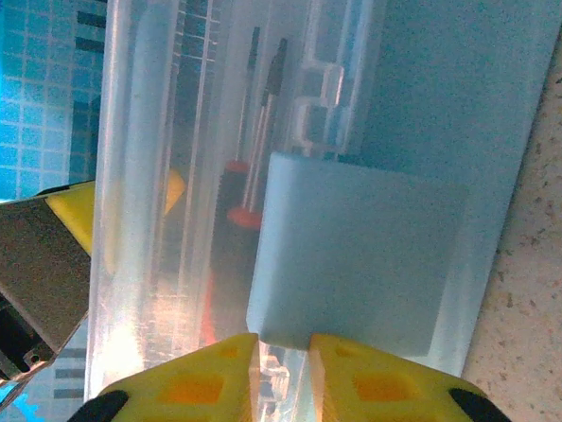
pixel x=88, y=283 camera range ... 132 mm
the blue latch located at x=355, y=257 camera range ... 91 mm
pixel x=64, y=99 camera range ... 647 mm
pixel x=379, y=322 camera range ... 94 mm
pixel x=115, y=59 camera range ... 96 mm
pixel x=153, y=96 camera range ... 98 mm
